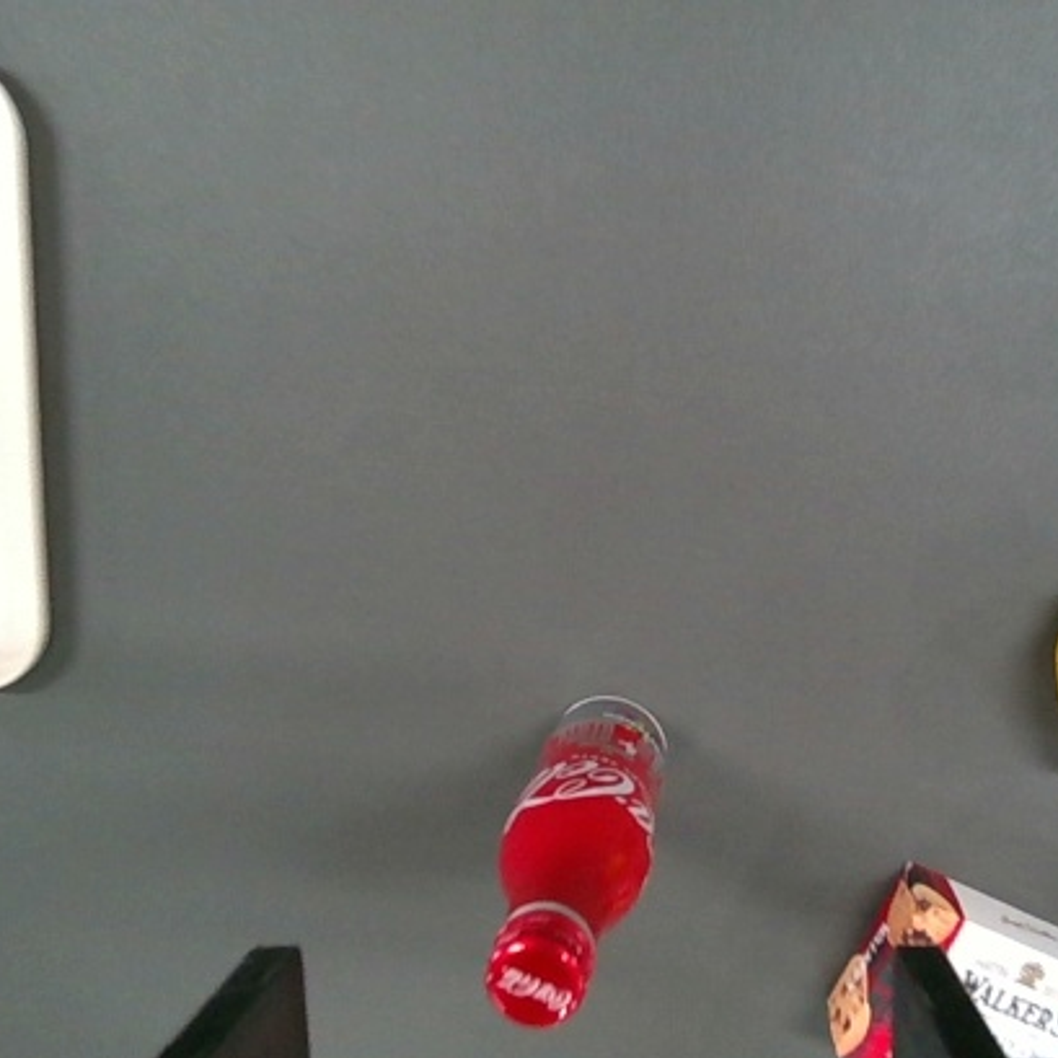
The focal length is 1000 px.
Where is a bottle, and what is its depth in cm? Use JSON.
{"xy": [578, 826], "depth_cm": 33.0}
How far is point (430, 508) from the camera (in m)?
0.429
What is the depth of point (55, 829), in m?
0.466
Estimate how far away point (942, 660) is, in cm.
43.5
